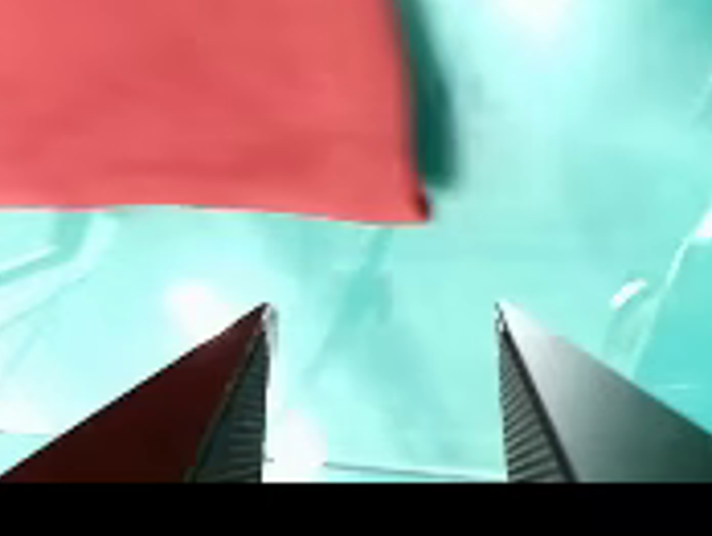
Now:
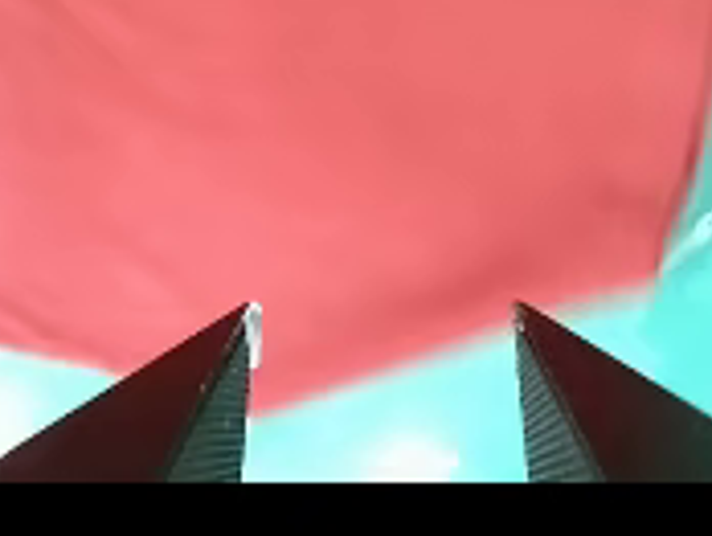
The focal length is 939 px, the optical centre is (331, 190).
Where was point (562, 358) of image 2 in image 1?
on the gripper
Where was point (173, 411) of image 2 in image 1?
on the gripper
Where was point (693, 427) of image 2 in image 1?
on the gripper
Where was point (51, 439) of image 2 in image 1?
on the gripper
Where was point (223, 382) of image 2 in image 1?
on the gripper
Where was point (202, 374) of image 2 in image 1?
on the gripper
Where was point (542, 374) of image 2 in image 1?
on the gripper
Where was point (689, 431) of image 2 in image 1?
on the gripper
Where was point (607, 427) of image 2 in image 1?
on the gripper
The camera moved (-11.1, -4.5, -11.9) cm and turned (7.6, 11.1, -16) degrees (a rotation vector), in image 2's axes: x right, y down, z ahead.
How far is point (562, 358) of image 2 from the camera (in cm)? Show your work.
Match in image 1: it moves with the camera, so can't triangulate
Depth ≈ 14.5 cm
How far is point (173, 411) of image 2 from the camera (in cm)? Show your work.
Match in image 1: it moves with the camera, so can't triangulate
Depth ≈ 12.3 cm
